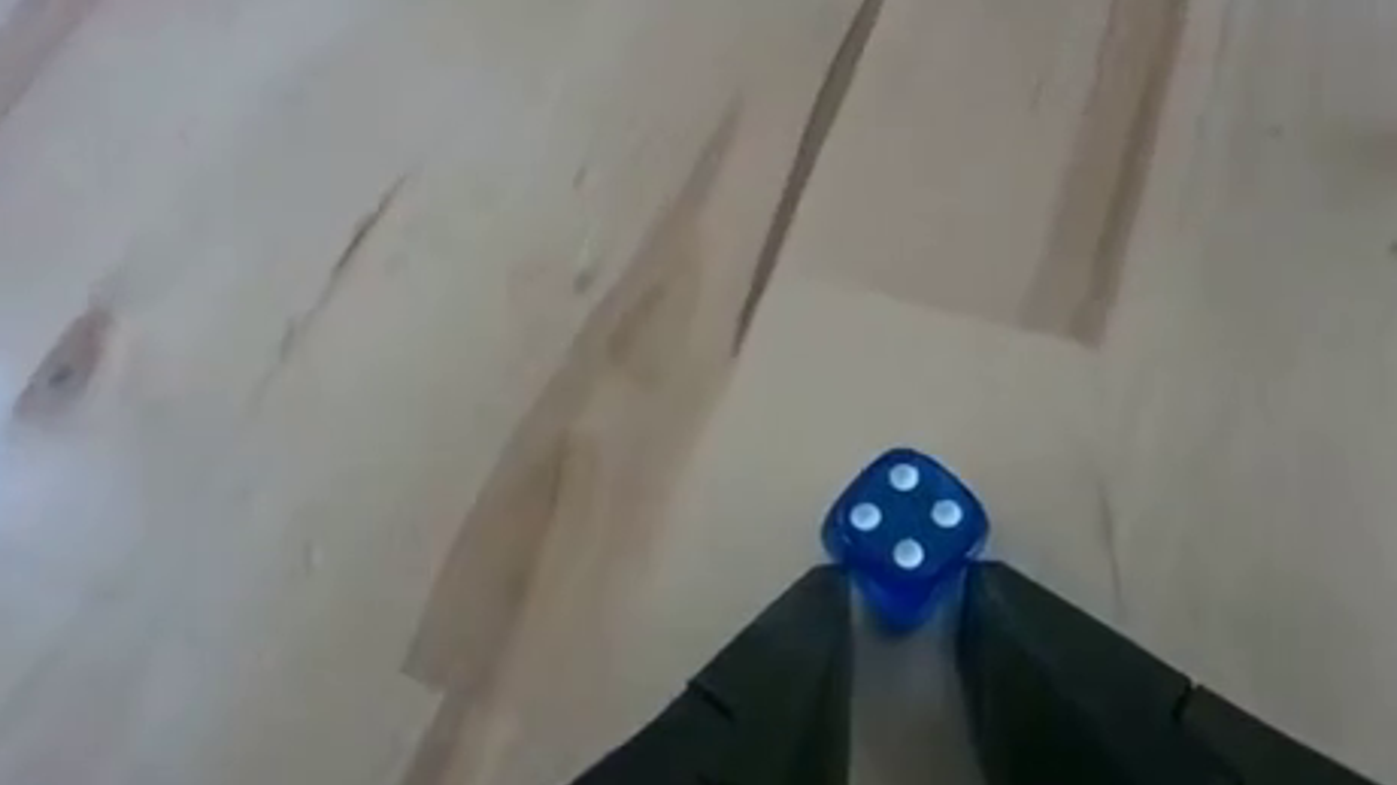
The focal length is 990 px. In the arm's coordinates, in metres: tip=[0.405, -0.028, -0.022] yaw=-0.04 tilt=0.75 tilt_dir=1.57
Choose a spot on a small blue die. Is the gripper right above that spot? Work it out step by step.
Small blue die: pixel (904, 531)
Spot straight below the gripper: (914, 598)
Error right in the picture: about -0.001 m
Error up in the picture: about 0.005 m
Picture right, in the arm's axes = (cos(yaw), sin(yaw)) = (cos(-0.04), sin(-0.04)) = (0.999, -0.040)
Picture up, in the arm's axes = (-sin(yaw), cos(yaw)) = (0.040, 0.999)
Move = error right * picture right + error up * picture up = -0.001 * (0.999, -0.040) + 0.005 * (0.040, 0.999) = (-0.001, 0.005) m
Goal = tip + move = (0.405, -0.028) + (-0.001, 0.005) = (0.404, -0.023) m
Length of the move = sqrt((-0.001)^2 + 0.005^2) = 0.005 m
Lined up (within 0.02 m)? 0.005 < 0.02, so yes
